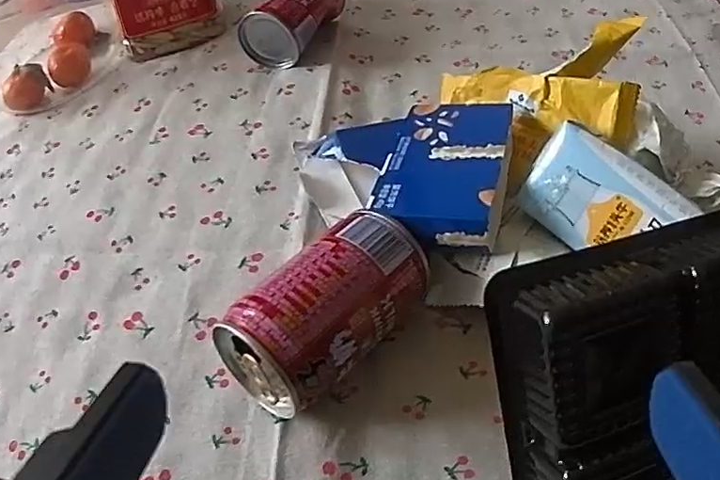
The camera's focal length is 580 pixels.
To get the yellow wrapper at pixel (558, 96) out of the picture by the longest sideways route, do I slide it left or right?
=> left
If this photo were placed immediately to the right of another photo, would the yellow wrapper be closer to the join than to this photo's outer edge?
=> no
